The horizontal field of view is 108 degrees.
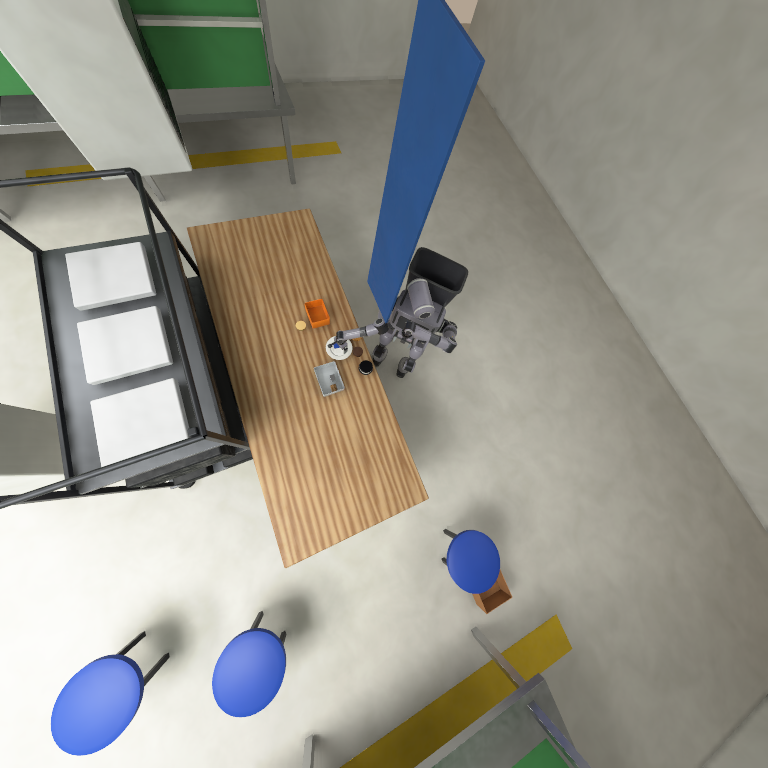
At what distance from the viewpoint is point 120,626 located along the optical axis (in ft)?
6.90

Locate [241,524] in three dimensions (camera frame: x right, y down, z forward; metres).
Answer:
(-1.236, 1.219, 2.424)

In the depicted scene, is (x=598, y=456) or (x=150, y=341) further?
(x=598, y=456)

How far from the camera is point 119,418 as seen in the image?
1.47m

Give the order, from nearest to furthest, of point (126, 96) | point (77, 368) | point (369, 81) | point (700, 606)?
point (77, 368), point (126, 96), point (700, 606), point (369, 81)

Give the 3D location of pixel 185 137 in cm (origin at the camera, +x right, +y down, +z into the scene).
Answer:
(-248.7, -308.8, 350.1)

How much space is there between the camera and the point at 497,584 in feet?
8.64

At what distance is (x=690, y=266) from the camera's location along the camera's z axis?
318.6cm

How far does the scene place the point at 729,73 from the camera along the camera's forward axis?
2.55m

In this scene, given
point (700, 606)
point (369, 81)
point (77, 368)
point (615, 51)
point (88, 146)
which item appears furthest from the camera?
point (369, 81)

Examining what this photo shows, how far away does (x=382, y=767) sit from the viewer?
212.7 centimetres

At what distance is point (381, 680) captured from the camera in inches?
89.82

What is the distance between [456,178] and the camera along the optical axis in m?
4.13

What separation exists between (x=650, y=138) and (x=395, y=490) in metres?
4.73

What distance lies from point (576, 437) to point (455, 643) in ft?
7.98

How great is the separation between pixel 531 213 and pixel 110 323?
509.2cm

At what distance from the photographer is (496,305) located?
358.5 cm

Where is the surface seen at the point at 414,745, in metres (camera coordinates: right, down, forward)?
(0.240, 2.841, 2.196)

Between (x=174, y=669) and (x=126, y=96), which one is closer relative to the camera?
(x=126, y=96)

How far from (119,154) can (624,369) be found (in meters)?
5.55

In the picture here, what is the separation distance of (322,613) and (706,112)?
5892mm

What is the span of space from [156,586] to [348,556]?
1.51 m

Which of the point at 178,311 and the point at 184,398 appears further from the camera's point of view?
the point at 178,311
